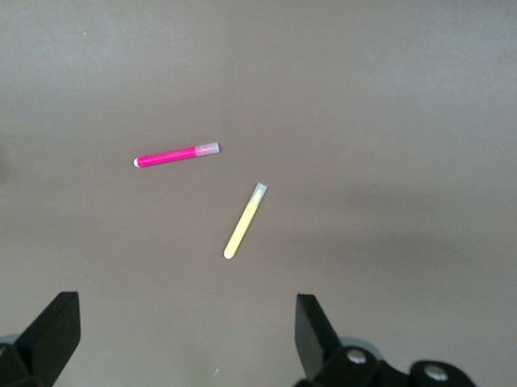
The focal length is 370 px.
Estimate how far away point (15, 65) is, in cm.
56.0
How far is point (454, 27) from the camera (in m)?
0.515
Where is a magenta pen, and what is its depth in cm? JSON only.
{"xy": [177, 156], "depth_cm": 56.8}
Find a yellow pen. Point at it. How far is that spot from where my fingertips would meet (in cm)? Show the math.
Where the fingertips would meet: pixel (191, 302), depth ≈ 16.4 cm
Yellow pen: pixel (245, 221), depth ≈ 57.9 cm
Ahead = object depth - fingertip depth = 57.9 - 16.4 = 41.5 cm
Right of the fingertips ≈ 5.7 cm
Down from the fingertips ≈ 2.4 cm
Total distance = sqrt(ahead^2 + right^2 + down^2) = sqrt(41.5^2 + 5.7^2 + 2.4^2) = 42.0 cm
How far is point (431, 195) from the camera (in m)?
0.561
